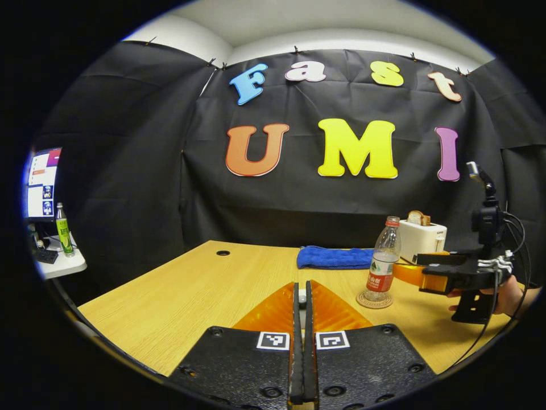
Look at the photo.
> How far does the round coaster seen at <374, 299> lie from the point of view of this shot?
About 0.293 m.
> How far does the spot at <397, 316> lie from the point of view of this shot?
About 0.222 m.
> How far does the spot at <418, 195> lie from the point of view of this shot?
About 0.582 m.
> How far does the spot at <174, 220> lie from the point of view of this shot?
About 0.816 m.
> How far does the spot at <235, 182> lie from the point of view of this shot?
About 0.817 m.
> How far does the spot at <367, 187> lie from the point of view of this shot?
About 0.658 m.
